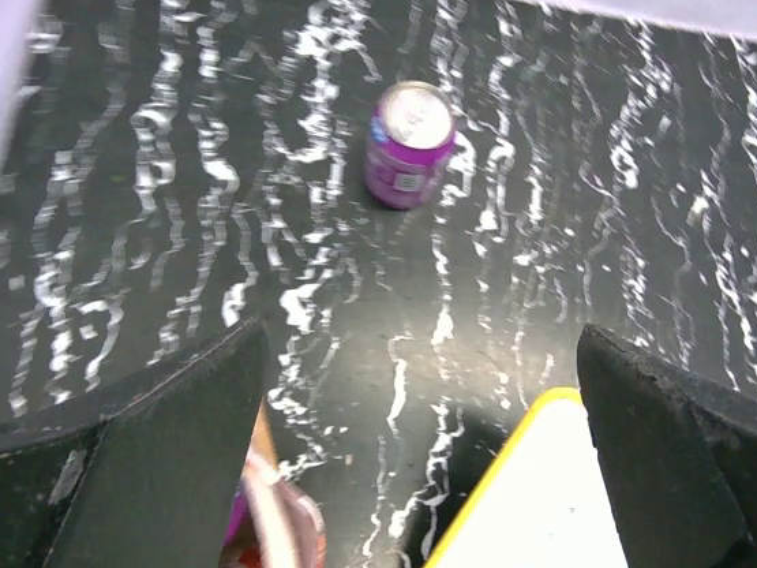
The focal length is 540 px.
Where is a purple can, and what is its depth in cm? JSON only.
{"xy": [411, 142], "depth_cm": 37.9}
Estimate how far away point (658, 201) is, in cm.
53.2
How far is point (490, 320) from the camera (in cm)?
47.4
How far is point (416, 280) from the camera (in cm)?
47.1
